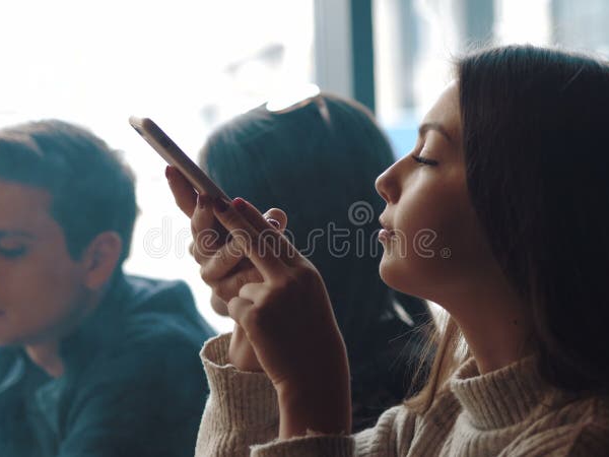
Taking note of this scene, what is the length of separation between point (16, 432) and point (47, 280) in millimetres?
210

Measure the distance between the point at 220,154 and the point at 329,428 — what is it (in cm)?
50

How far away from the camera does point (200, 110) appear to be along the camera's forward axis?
1.29 meters

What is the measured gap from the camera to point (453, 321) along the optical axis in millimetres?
903

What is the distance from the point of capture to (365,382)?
3.60ft

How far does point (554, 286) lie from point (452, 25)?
0.95 metres

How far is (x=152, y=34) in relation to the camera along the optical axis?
49.8 inches

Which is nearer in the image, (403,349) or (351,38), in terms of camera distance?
(403,349)

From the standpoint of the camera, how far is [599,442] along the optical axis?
2.23ft

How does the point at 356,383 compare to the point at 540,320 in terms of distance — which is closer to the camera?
the point at 540,320

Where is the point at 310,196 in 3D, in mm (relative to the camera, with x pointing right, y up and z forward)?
(8, 45, 1181)

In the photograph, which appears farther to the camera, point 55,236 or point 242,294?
point 55,236

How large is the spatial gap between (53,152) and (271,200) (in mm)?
305

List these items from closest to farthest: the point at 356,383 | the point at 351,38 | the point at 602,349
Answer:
the point at 602,349
the point at 356,383
the point at 351,38

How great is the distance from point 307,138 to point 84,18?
37 cm

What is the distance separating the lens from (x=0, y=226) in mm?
1125

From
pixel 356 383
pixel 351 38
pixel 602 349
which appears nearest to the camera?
pixel 602 349

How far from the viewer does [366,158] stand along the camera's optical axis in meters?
1.22

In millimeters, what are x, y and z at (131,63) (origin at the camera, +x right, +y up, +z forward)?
(-256, 244, 1235)

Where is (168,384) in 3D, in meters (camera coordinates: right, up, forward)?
(-0.18, -0.21, 1.12)

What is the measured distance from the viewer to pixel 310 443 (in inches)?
30.0

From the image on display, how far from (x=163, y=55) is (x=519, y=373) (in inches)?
30.2

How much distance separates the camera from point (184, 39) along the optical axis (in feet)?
4.24
